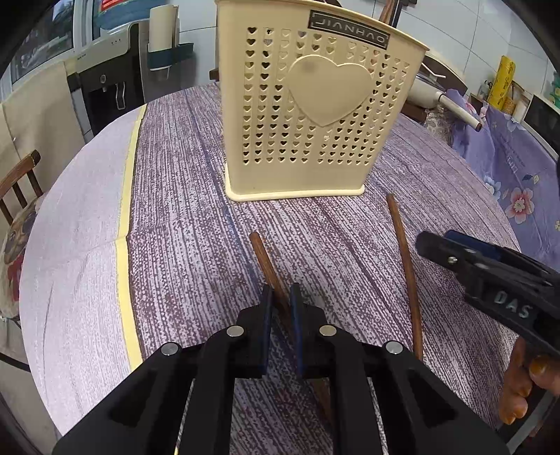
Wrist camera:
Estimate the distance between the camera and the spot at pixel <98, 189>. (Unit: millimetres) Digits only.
168
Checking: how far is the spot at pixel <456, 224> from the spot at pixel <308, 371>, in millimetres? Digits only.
250
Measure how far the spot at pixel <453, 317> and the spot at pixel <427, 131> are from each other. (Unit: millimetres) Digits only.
473
